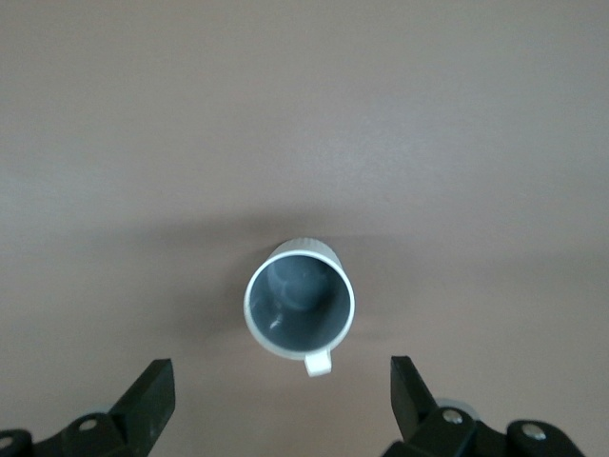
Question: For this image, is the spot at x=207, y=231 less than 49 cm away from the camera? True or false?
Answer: true

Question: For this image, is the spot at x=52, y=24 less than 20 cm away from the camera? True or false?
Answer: false

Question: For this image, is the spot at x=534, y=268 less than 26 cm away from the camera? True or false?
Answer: false

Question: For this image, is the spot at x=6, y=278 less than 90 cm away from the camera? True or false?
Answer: true

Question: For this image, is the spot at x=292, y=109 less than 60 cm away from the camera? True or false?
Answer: true

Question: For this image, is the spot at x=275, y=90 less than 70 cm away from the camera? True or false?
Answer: true

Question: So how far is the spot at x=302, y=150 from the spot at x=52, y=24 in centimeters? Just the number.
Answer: 26.2

